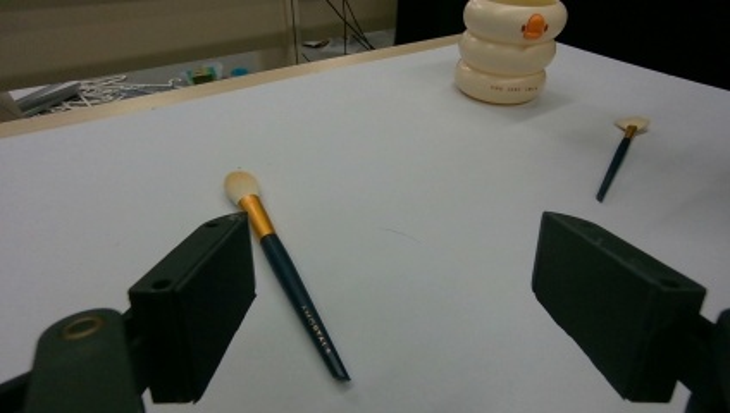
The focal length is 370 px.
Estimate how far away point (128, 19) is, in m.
1.329
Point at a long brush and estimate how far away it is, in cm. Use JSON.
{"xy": [288, 279], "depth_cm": 20.7}
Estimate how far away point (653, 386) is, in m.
0.070
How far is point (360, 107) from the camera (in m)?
0.399
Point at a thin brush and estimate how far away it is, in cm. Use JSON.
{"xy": [620, 159], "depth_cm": 32.4}
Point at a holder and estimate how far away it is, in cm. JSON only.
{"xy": [512, 52], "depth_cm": 37.2}
